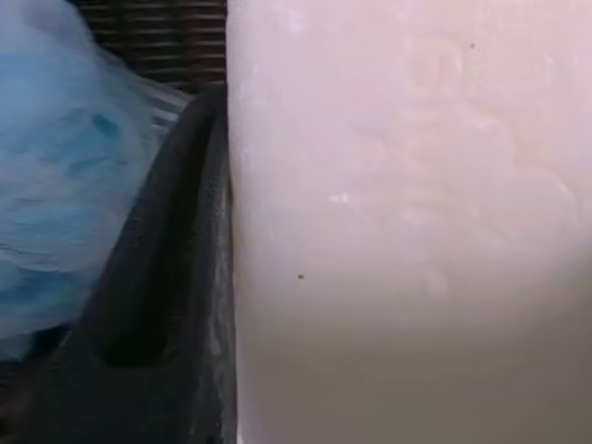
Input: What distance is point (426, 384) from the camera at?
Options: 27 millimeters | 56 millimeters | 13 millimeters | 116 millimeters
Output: 116 millimeters
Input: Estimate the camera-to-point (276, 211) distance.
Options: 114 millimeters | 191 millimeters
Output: 114 millimeters
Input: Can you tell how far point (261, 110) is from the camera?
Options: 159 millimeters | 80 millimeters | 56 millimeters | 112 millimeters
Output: 112 millimeters
